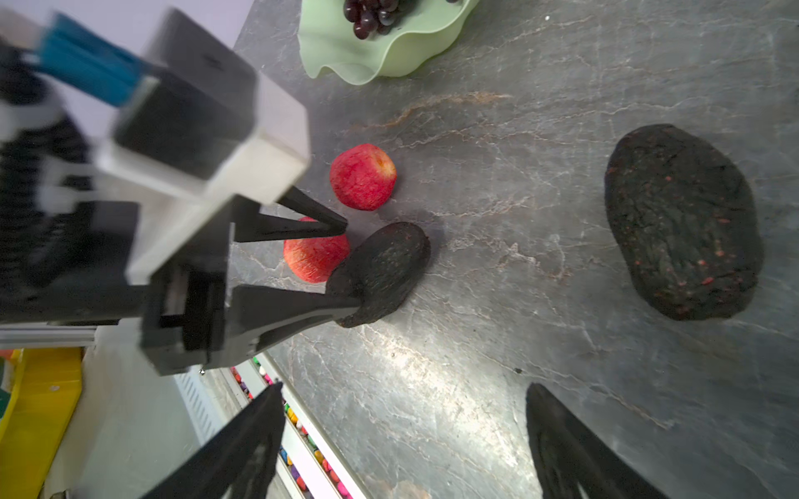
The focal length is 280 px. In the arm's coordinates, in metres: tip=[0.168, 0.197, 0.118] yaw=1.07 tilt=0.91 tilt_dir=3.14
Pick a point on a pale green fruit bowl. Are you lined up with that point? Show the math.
Pale green fruit bowl: pixel (392, 54)
Where the gripper would land if lowered straight down: (486, 366)
Offset right in the picture ~ -0.035 m
Offset up in the picture ~ 0.210 m
Picture right, in the arm's axes = (cos(yaw), sin(yaw)) = (cos(1.07), sin(1.07)) = (0.480, 0.877)
Picture up, in the arm's axes = (-sin(yaw), cos(yaw)) = (-0.877, 0.480)
Move = offset right * picture right + offset up * picture up = -0.035 * (0.480, 0.877) + 0.210 * (-0.877, 0.480) = (-0.201, 0.070) m
Goal = tip + move = (0.168, 0.197) + (-0.201, 0.070) = (-0.033, 0.267) m
Length of the move = sqrt((-0.201)**2 + 0.070**2) = 0.213 m
Lined up (within 0.02 m)? 0.213 >= 0.02, so no
